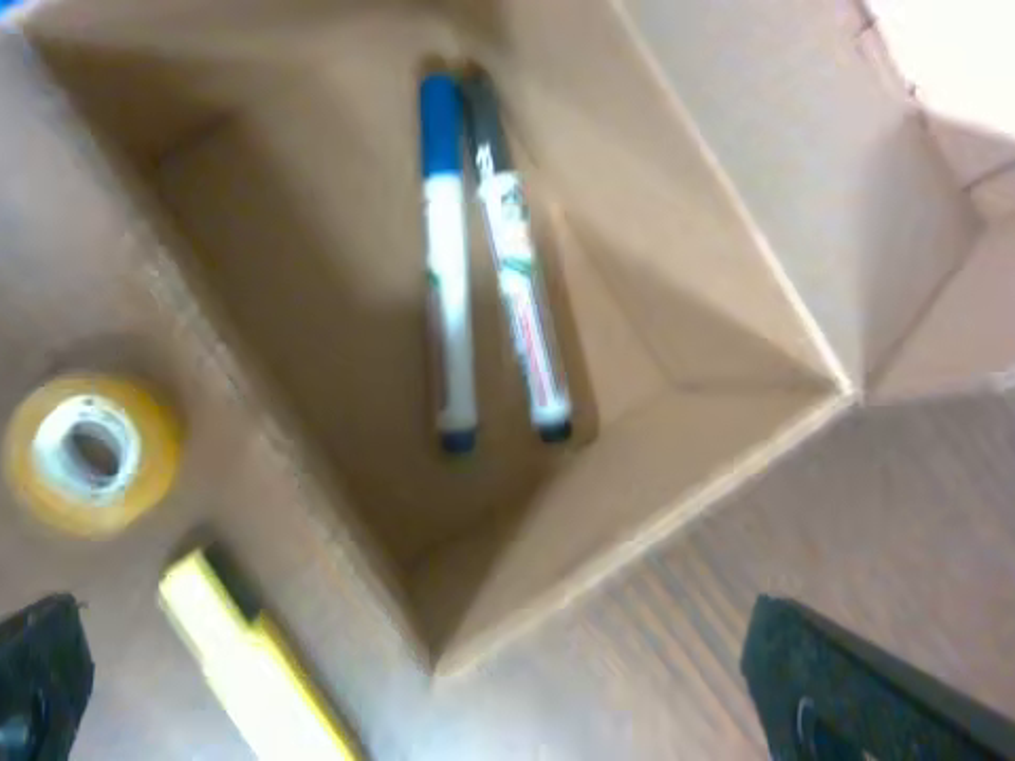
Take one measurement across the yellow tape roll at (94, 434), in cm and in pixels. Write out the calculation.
True span ≈ 5.8 cm
Edges: (33, 394), (146, 508)
Span in pixels = √((146 − 33)² + (508 − 394)²) = 161 px
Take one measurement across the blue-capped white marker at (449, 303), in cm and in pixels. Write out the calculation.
True span ≈ 14.8 cm
Edges: (438, 75), (457, 453)
Span in pixels = √((457 − 438)² + (453 − 75)²) = 378 px
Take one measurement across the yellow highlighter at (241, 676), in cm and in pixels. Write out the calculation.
True span ≈ 3.0 cm
Edges: (216, 693), (287, 646)
Span in pixels = √((287 − 216)² + (693 − 646)²) = 85 px
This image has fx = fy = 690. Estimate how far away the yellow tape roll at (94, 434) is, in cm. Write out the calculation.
Depth = focal length × true span ÷ span in pixels = 690 × 5.8 ÷ 161 = 24.9 cm
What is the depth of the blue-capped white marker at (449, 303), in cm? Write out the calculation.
Depth = focal length × true span ÷ span in pixels = 690 × 14.8 ÷ 378 = 27.0 cm
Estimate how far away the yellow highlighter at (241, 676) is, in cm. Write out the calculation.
Depth = focal length × true span ÷ span in pixels = 690 × 3.0 ÷ 85 = 24.4 cm
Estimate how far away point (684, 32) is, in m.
0.192
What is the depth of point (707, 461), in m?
0.192
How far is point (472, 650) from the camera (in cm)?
17.1
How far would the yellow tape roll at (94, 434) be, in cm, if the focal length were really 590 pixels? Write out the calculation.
Depth = focal length × true span ÷ span in pixels = 590 × 5.8 ÷ 161 = 21.3 cm
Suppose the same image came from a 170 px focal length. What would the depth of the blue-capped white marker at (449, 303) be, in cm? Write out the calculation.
Depth = focal length × true span ÷ span in pixels = 170 × 14.8 ÷ 378 = 6.7 cm
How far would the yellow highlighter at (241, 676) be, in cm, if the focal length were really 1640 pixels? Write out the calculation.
Depth = focal length × true span ÷ span in pixels = 1640 × 3.0 ÷ 85 = 57.9 cm
